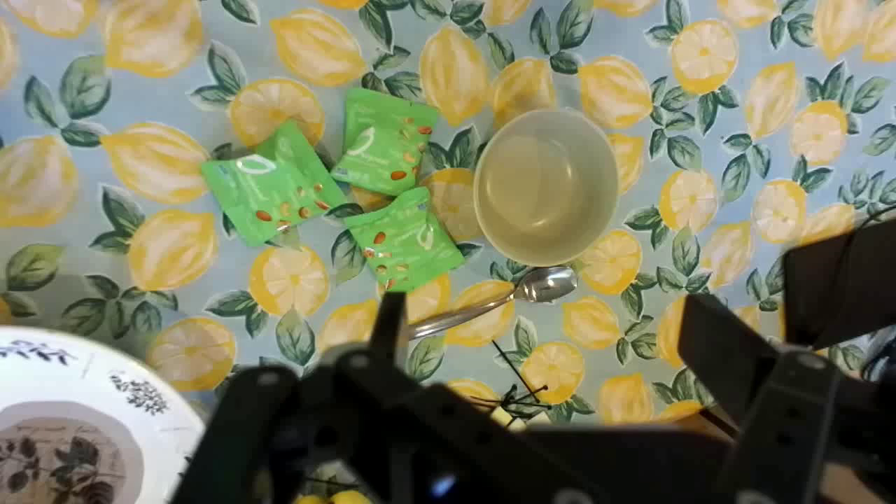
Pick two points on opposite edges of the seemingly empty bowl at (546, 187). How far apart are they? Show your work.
Physical size: about 14.5 cm
Edge pixels: (546, 109), (546, 266)
Size in the image = 266 - 109 = 157 px
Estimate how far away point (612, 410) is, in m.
0.62
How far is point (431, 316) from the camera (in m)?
0.54
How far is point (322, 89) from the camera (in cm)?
46.9
